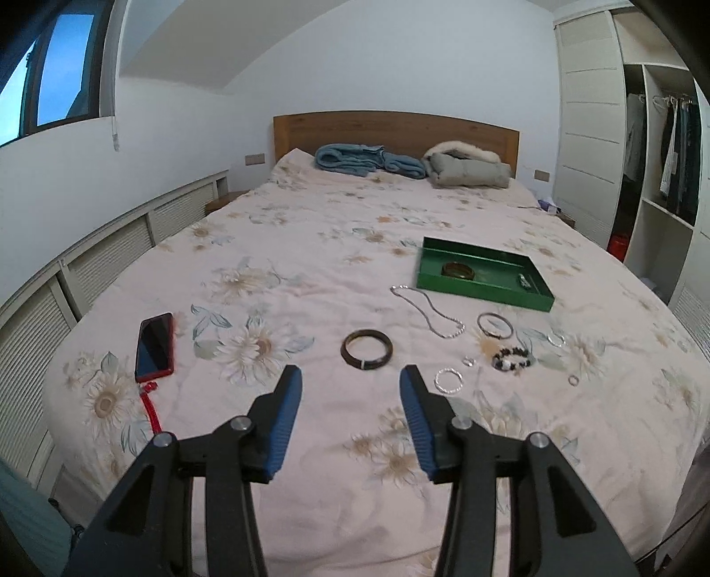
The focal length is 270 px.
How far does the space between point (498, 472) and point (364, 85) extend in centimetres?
215.0

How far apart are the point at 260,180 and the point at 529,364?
2186mm

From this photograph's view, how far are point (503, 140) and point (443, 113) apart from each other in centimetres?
51.1

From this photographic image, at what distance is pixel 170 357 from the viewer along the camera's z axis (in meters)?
0.365

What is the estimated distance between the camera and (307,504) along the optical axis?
213 mm

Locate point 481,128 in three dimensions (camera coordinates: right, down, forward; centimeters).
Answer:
(95.7, -126.5, 156.2)

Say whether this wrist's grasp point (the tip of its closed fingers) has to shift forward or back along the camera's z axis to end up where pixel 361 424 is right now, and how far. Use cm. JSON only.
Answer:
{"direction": "forward", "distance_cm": 16.2}

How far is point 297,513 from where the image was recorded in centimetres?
20.5

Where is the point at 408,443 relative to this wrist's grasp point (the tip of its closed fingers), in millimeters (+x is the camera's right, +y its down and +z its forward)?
(63, 126, 139)

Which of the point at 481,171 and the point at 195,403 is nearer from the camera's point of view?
the point at 195,403

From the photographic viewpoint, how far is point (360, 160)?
149.1 cm

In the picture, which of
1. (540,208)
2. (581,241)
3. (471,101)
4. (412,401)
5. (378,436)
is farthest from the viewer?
(471,101)

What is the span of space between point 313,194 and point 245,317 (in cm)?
97.1

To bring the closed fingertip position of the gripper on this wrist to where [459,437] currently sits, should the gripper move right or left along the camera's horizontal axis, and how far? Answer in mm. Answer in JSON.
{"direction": "right", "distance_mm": 32}

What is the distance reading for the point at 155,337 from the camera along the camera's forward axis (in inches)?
15.66

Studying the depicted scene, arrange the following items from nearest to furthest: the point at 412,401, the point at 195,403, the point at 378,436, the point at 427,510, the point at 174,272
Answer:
the point at 412,401 < the point at 427,510 < the point at 378,436 < the point at 195,403 < the point at 174,272

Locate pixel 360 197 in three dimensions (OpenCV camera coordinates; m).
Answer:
(0.041, -0.464, 1.186)

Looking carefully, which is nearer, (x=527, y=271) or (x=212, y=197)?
(x=527, y=271)

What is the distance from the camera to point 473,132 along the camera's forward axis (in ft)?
5.212

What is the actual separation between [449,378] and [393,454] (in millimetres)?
134

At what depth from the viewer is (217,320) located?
0.449 metres

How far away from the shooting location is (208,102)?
141.1 cm

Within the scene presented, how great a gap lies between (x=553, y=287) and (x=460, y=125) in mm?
1645

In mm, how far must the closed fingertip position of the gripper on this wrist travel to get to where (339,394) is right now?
216

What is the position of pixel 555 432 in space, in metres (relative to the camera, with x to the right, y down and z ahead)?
(0.260, 0.171, 0.244)

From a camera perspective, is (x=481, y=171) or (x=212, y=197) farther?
(x=212, y=197)

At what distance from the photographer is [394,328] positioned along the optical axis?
1.412 ft
